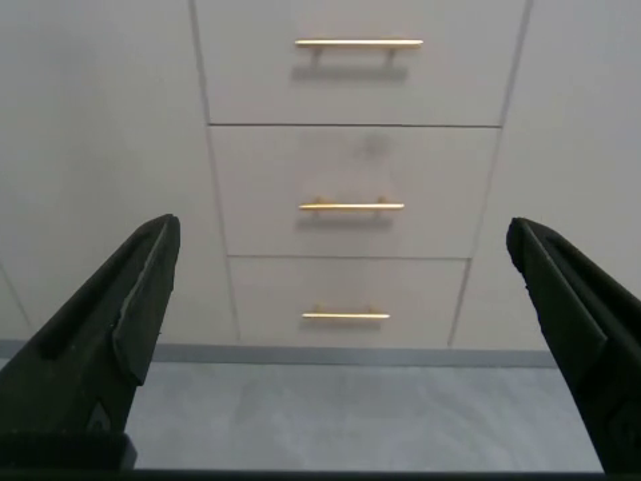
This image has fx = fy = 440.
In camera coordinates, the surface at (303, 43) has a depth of 52.3 centimetres.
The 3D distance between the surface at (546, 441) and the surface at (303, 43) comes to 73.3 centimetres.
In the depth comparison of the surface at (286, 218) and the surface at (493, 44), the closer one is the surface at (493, 44).
